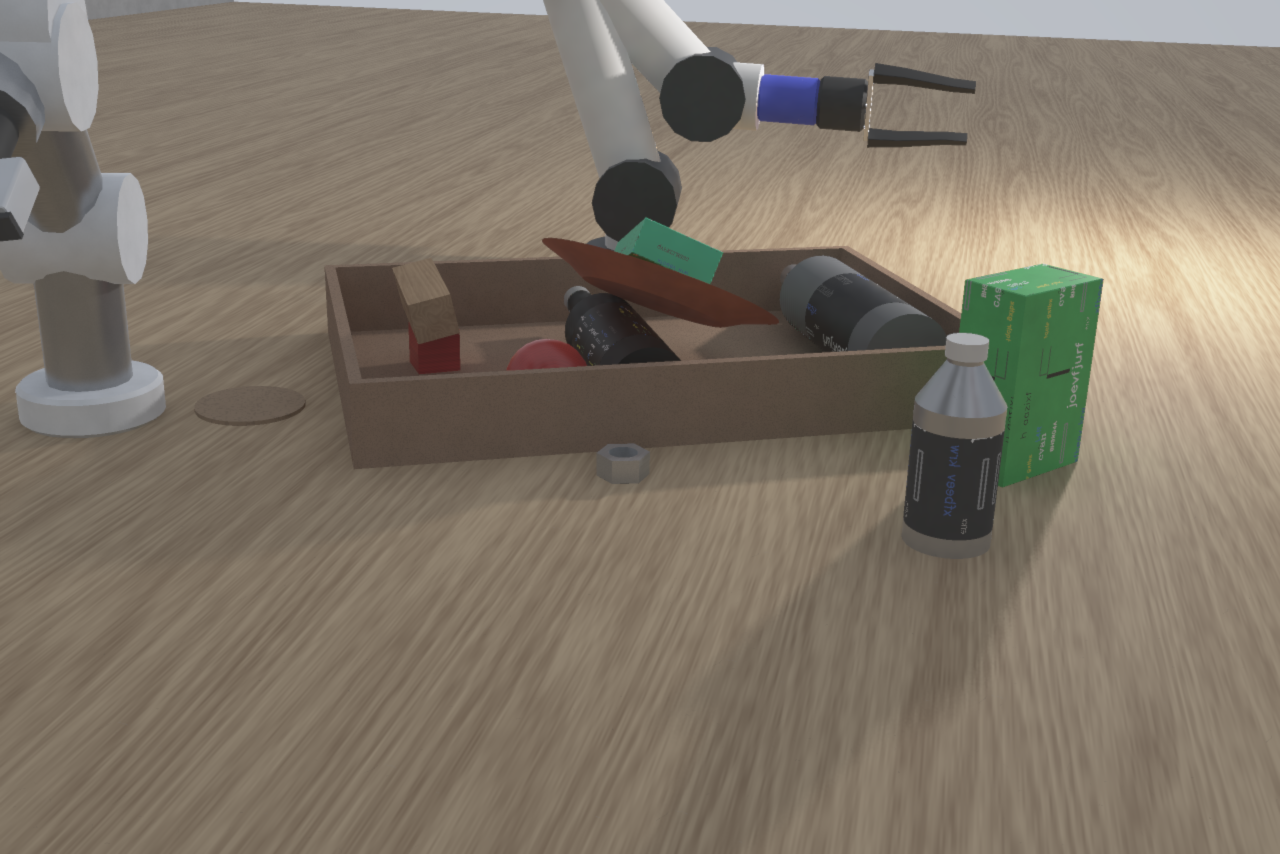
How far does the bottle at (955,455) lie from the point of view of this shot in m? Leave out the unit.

1.02

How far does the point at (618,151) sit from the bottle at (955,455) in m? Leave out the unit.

0.84

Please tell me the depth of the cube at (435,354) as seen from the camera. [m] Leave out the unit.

1.40

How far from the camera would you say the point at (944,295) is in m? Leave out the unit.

1.75

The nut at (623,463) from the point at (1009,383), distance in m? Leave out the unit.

0.32

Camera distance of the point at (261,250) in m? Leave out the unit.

1.88

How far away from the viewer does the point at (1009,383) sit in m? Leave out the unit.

1.15

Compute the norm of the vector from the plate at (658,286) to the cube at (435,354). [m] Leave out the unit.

0.26

